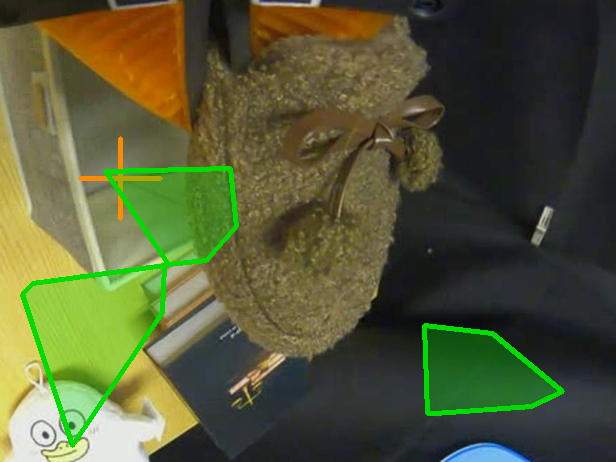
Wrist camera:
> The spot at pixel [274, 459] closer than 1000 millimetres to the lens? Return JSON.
{"estimate": true}
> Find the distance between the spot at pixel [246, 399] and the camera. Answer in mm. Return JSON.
{"estimate_mm": 503}
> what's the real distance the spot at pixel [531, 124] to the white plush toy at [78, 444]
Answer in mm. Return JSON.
{"estimate_mm": 1025}
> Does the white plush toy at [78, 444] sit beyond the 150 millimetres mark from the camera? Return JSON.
{"estimate": true}
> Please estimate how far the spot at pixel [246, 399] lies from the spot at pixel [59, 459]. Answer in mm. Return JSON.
{"estimate_mm": 237}
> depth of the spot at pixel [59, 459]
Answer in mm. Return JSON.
{"estimate_mm": 348}
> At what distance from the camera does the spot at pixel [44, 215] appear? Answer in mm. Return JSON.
{"estimate_mm": 294}
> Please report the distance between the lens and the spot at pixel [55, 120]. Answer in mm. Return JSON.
{"estimate_mm": 191}
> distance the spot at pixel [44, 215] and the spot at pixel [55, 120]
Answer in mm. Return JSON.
{"estimate_mm": 135}
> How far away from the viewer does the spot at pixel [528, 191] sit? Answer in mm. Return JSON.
{"estimate_mm": 952}
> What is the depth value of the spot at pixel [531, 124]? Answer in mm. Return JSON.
{"estimate_mm": 873}
